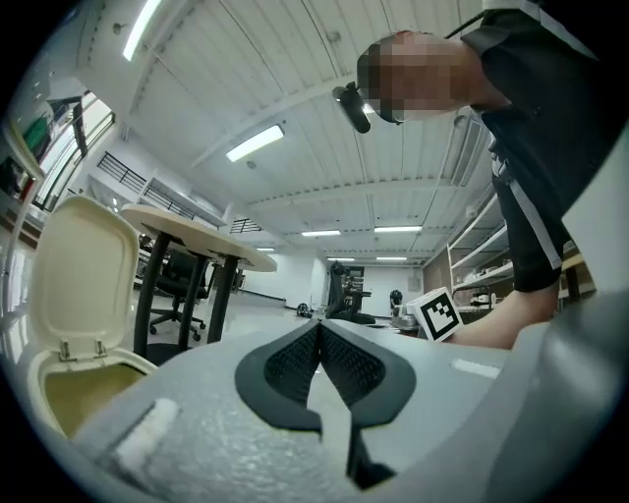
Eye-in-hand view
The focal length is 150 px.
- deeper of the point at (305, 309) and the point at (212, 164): point at (305, 309)
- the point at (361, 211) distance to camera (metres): 3.81
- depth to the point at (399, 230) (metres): 3.50
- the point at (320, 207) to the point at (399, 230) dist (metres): 2.14
